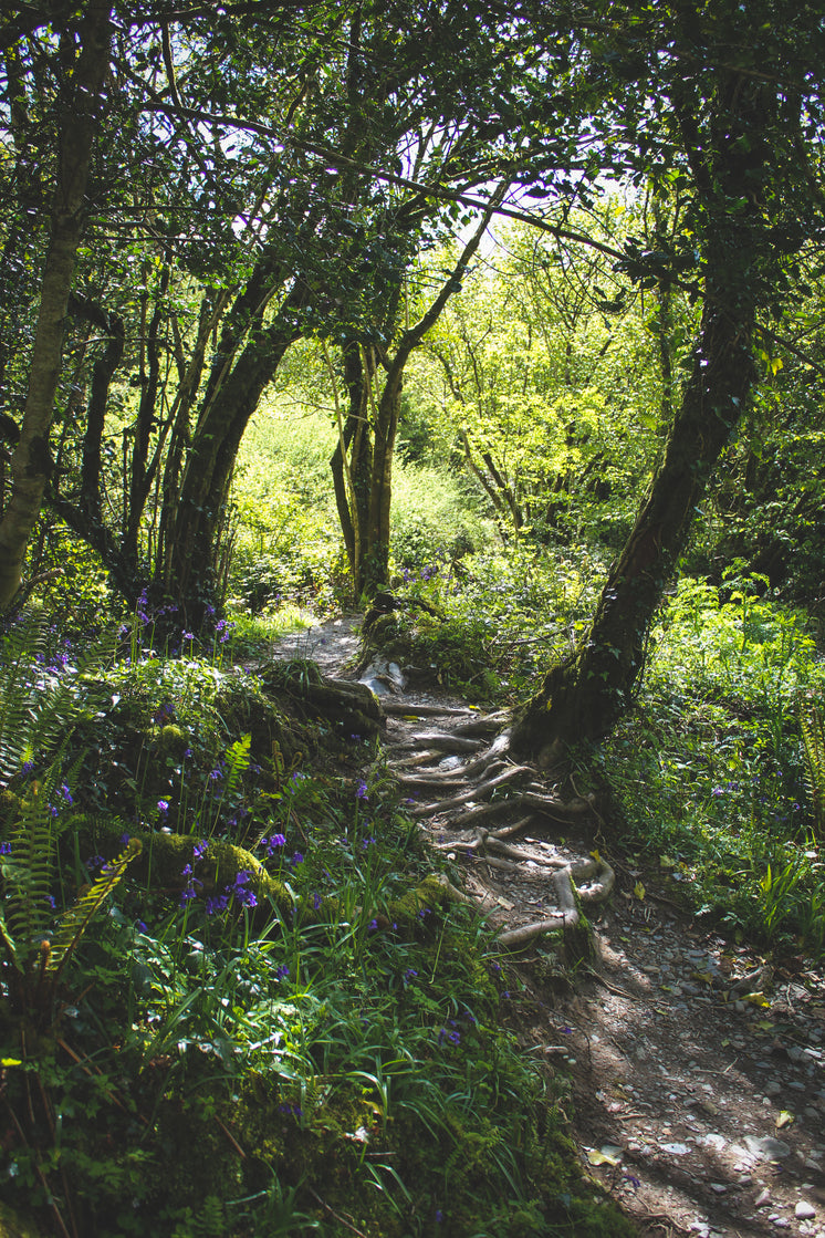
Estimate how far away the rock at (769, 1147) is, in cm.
279.1
